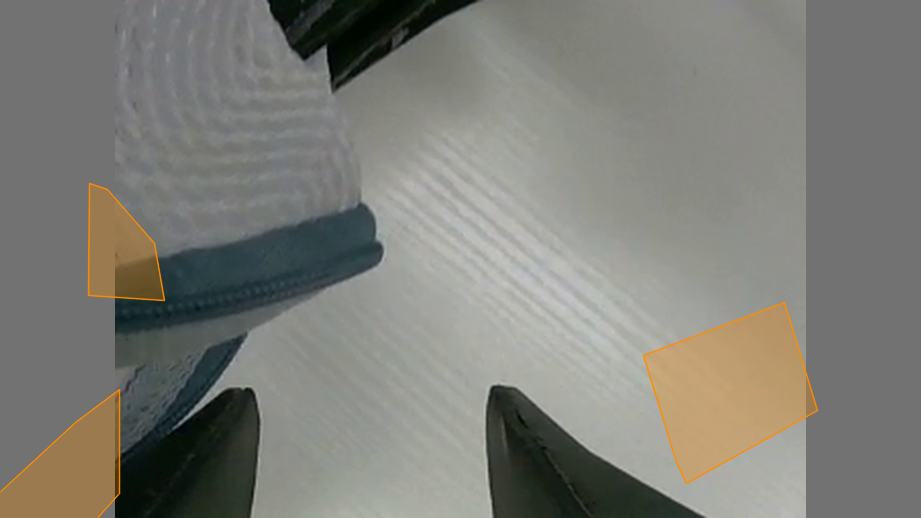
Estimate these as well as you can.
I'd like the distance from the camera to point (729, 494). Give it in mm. 275 mm.
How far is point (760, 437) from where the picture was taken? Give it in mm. 279 mm.
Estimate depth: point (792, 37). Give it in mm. 295 mm.
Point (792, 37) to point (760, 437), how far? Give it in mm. 138 mm.
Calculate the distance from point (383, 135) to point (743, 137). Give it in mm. 125 mm.
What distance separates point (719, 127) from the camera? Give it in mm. 285 mm.
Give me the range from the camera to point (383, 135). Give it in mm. 253 mm.
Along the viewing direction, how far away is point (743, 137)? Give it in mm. 287 mm.
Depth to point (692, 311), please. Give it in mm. 277 mm.
